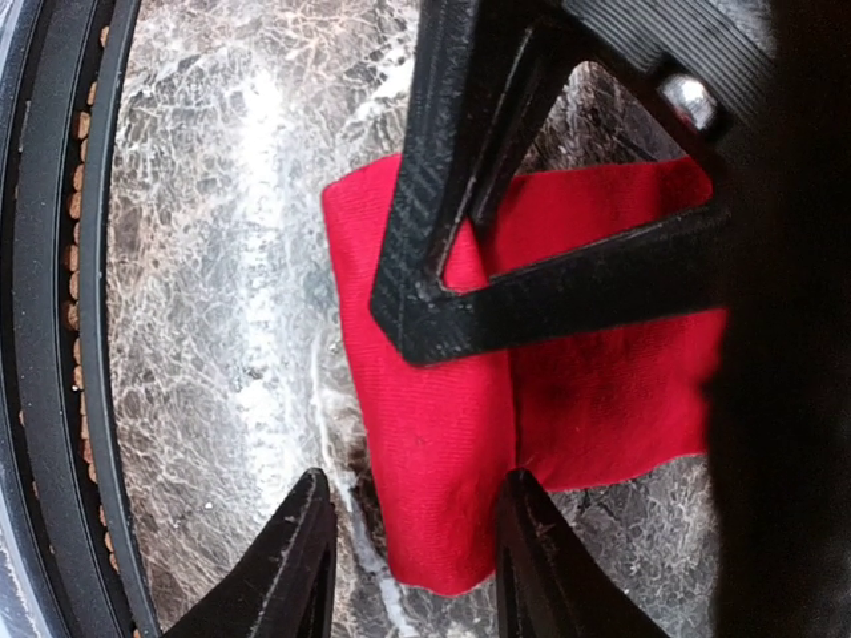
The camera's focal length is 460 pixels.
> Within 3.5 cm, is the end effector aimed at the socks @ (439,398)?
Yes.
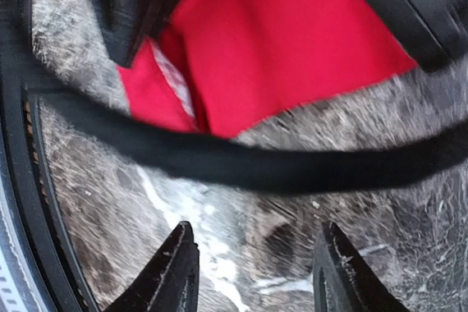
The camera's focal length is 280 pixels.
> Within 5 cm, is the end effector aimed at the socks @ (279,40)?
Yes.
